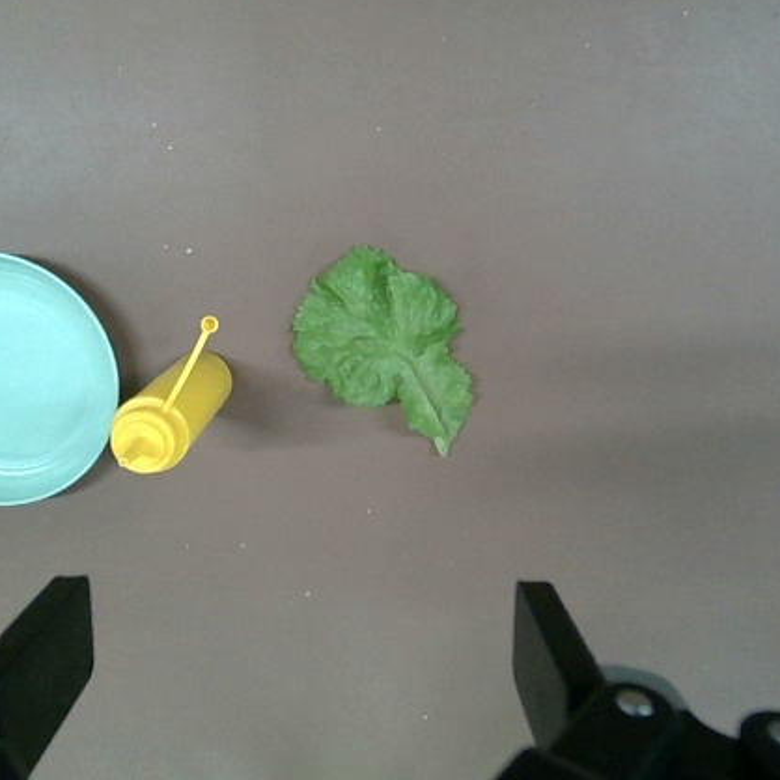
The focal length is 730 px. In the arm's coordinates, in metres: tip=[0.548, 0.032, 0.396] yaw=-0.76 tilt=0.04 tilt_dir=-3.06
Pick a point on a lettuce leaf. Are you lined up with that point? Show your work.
Lettuce leaf: at (376, 323)
Spot straight below the gripper: (352, 339)
Gap right in the picture ~ 0.018 m
Gap up in the picture ~ 0.012 m
Picture right, in the arm's axes = (cos(yaw), sin(yaw)) = (cos(-0.76), sin(-0.76)) = (0.725, -0.689)
Picture up, in the arm's axes = (-sin(yaw), cos(yaw)) = (0.689, 0.725)
Move = gap right * picture right + gap up * picture up = 0.018 * (0.725, -0.689) + 0.012 * (0.689, 0.725) = (0.021, -0.004) m
New position = tip + move = (0.548, 0.032) + (0.021, -0.004) = (0.569, 0.028) m
Distance to move = sqrt(0.021**2 + (-0.004)**2) = 0.021 m
Lined up (within 0.02 m)? 0.021 >= 0.02, so no
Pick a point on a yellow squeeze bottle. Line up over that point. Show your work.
Yellow squeeze bottle: at (159, 424)
Spot straight below the gripper: (352, 339)
Gap right in the picture ~ -0.107 m
Gap up in the picture ~ -0.026 m
Picture right, in the arm's axes = (cos(yaw), sin(yaw)) = (cos(-0.76), sin(-0.76)) = (0.725, -0.689)
Picture up, in the arm's axes = (-sin(yaw), cos(yaw)) = (0.689, 0.725)
Move = gap right * picture right + gap up * picture up = -0.107 * (0.725, -0.689) + (-0.026) * (0.689, 0.725) = (-0.095, 0.055) m
New position = tip + move = (0.548, 0.032) + (-0.095, 0.055) = (0.453, 0.087) m
Distance to move = sqrt((-0.095)**2 + 0.055**2) = 0.110 m
Lined up already (within 0.02 m)? 0.110 >= 0.02, so no
